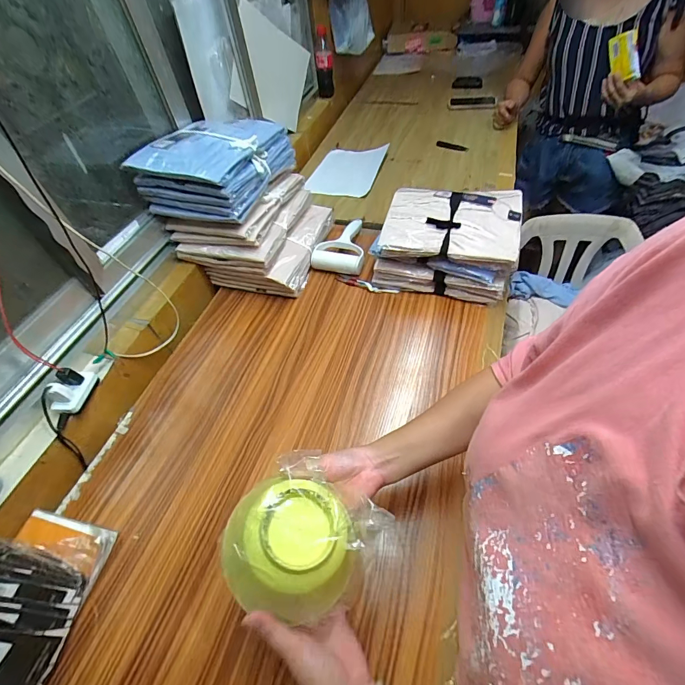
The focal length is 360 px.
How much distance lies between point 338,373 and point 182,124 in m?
0.637

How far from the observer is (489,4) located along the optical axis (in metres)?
1.641

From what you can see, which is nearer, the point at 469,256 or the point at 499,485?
the point at 499,485

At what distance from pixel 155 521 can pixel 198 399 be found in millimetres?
208

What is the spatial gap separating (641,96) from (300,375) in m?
1.307

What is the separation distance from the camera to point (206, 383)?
2.271 ft

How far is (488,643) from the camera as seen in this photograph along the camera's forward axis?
0.236 meters

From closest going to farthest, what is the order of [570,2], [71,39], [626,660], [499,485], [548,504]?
[626,660]
[548,504]
[499,485]
[71,39]
[570,2]

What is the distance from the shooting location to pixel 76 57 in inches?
25.17

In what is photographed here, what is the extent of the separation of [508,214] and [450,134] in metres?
0.623

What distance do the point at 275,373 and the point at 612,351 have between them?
0.539 metres

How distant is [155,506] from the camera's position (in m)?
0.546

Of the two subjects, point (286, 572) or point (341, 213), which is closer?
point (286, 572)

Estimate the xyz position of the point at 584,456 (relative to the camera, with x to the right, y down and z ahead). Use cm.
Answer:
(14.5, 6.8, 21.8)

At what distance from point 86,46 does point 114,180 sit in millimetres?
215

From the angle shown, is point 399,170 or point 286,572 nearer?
point 286,572

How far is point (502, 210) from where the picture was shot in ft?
2.333

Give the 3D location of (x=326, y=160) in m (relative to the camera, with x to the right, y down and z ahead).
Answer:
(-0.049, -0.563, 1.125)

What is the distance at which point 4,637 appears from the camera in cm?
39.1

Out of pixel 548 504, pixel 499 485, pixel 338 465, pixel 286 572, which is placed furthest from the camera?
pixel 338 465

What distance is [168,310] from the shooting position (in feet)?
2.354

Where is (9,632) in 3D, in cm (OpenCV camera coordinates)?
(-36.2, 31.5, 39.5)

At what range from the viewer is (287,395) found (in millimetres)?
641
